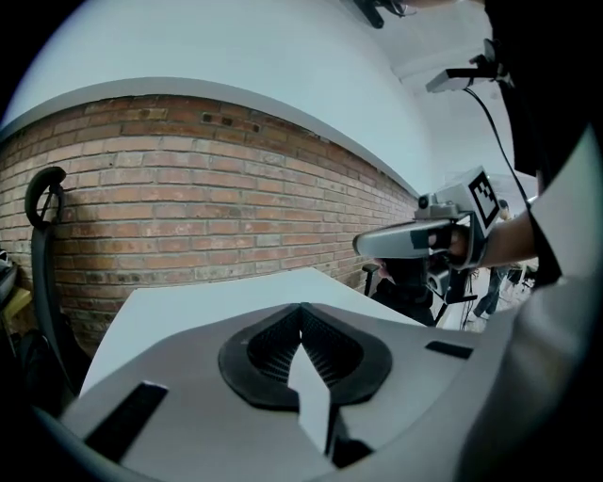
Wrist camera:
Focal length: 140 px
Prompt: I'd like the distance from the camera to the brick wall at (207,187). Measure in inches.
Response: 17.3 inches

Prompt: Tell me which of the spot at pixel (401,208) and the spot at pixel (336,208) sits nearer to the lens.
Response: the spot at pixel (336,208)

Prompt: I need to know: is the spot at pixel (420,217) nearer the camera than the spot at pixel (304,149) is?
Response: yes

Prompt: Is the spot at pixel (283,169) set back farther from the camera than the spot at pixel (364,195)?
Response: no

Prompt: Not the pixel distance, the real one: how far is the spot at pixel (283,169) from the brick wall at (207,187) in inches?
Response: 12.5 inches

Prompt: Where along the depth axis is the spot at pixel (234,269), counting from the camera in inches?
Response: 21.5 inches

